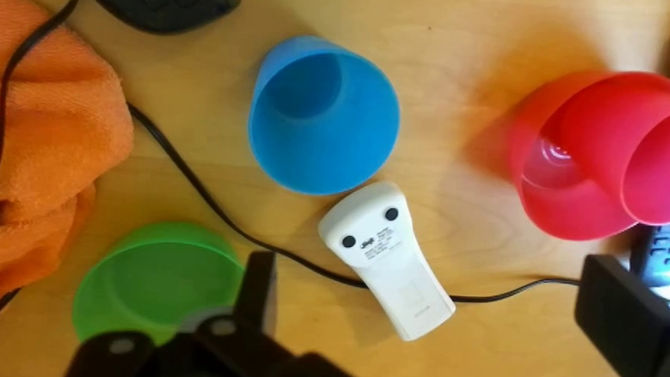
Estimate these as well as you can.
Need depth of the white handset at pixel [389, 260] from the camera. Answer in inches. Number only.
15.6

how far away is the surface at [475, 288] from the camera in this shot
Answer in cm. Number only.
46.8

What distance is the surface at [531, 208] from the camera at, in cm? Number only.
40.5

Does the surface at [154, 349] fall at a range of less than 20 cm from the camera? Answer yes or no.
Yes.

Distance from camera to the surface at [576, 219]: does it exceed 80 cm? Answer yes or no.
No.

